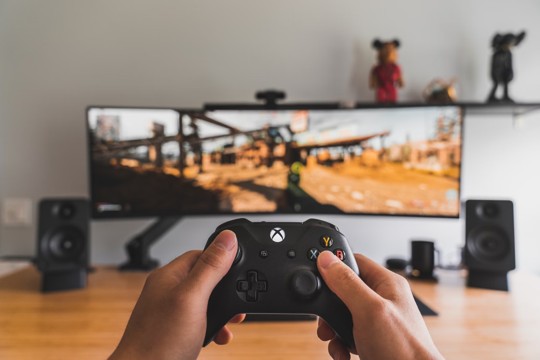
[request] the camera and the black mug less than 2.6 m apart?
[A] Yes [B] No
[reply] [A]
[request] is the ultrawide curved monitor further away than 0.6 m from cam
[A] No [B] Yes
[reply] [B]
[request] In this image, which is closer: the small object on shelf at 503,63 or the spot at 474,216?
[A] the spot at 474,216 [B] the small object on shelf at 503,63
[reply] [A]
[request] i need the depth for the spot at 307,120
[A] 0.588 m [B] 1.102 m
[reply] [B]
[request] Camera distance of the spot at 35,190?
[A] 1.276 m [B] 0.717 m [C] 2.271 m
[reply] [A]
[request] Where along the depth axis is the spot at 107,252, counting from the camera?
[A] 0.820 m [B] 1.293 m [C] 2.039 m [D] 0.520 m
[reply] [B]
